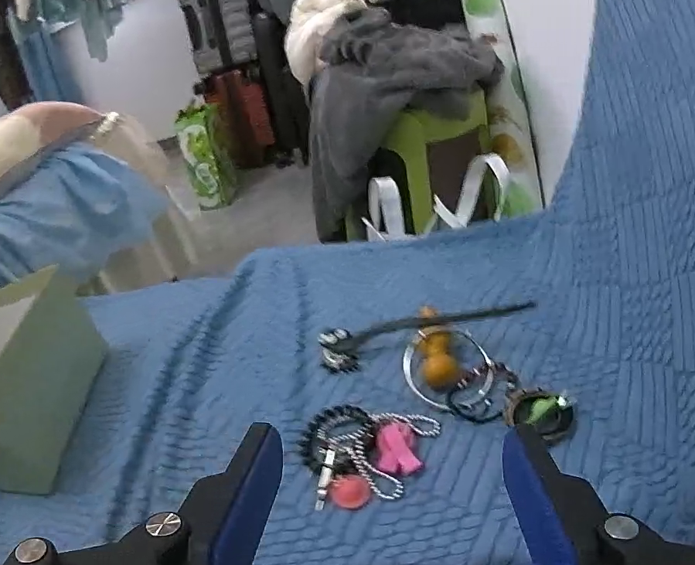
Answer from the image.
Is the spot at pixel (156,9) at a shallower depth than the spot at pixel (643,432)? Write 1 for yes and 0 for no.
=> 0
Is the spot at pixel (263,258) at a shallower depth than the spot at pixel (144,25)? Write 1 for yes and 0 for no.
=> 1
Is the spot at pixel (612,346) at a shallower depth than the spot at pixel (103,59)? Write 1 for yes and 0 for no.
=> 1
I need to know if the spot at pixel (63,284) is closer than 0.16m to the camera. Write 1 for yes and 0 for no.
=> 0
Measure how far the spot at pixel (612,346) and the spot at pixel (144,25) are from each other. [m] Tell me briefly.
=> Somewhere around 2.528m.
Now find how far the spot at pixel (63,284) is from the spot at pixel (643,432). [m] Answer in a sentence.
=> It comes to 0.498m.
dist the spot at pixel (156,9) to the spot at pixel (103,59), in m? Tell me briefly.
=> 0.576m or so.
